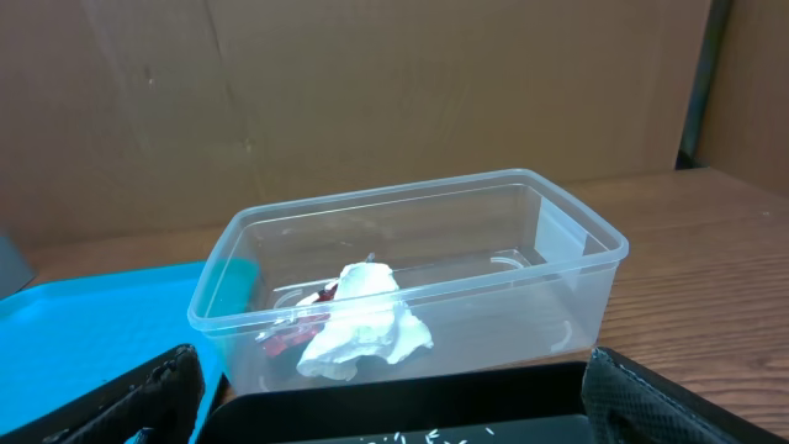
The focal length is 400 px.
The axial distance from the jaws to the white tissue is 155mm.
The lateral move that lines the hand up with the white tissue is 11mm left.
